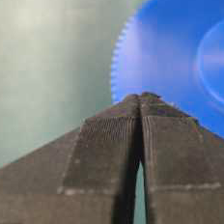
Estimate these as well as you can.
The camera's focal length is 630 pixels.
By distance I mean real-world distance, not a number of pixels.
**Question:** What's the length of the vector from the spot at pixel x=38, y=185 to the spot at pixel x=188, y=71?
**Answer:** 24.3 cm

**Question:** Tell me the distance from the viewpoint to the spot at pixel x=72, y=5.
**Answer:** 42.8 cm

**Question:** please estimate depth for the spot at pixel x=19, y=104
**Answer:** 39.6 cm

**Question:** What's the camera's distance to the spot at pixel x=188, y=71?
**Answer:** 33.1 cm

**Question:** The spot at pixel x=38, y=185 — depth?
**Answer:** 9.5 cm

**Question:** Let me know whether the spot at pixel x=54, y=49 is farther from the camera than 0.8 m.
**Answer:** no

